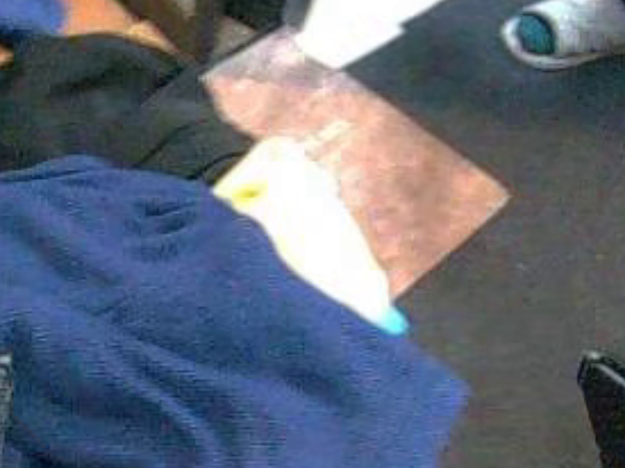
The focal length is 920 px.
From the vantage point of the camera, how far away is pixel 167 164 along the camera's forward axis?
24.2 cm

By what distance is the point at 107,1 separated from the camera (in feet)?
3.461

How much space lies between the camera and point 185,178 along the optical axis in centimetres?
24.1

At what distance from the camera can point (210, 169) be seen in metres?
0.245

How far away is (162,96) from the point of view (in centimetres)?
25.6

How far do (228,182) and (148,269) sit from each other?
0.045 metres

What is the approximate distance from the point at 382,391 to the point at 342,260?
4.1 cm

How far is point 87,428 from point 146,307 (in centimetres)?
2.9

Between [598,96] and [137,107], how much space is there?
3.121 feet

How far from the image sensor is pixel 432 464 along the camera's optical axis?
0.643 feet

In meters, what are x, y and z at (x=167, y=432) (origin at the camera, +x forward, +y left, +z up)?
(0.186, 0.030, -0.042)

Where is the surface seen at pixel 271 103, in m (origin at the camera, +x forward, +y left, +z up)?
(0.985, 0.046, 0.139)

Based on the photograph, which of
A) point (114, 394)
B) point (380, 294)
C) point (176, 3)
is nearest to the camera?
point (114, 394)

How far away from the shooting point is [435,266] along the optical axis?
908mm

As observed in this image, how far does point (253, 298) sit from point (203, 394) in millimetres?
26

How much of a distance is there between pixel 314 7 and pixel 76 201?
0.901 metres

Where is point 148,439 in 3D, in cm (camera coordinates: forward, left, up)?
(18.7, 3.4, -4.3)

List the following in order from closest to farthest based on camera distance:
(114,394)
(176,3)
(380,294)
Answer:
(114,394)
(380,294)
(176,3)

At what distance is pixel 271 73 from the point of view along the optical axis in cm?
101.1

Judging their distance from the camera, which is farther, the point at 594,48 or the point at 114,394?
the point at 594,48

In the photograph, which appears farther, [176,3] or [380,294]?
[176,3]

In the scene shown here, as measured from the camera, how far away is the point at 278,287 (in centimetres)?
21.0
